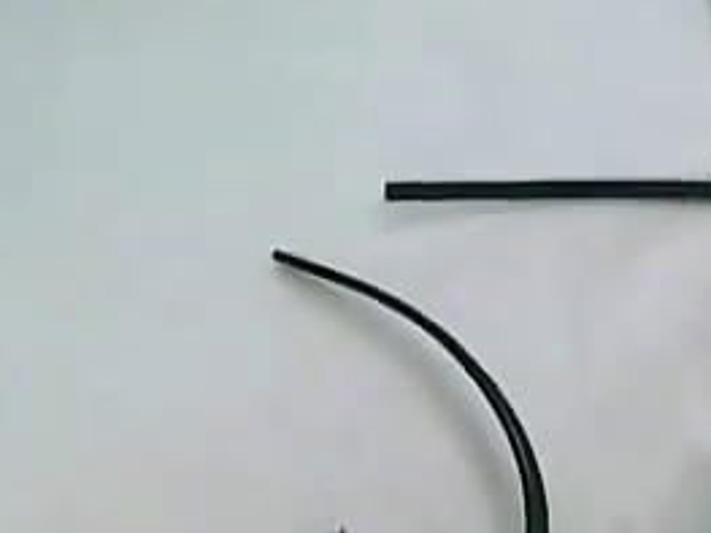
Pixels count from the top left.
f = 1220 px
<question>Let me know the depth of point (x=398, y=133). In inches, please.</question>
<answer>13.8 in</answer>
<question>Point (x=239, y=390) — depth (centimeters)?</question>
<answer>31.0 cm</answer>
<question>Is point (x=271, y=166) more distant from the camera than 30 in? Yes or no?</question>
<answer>no</answer>
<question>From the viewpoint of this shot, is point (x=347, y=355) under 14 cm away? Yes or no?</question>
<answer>no</answer>
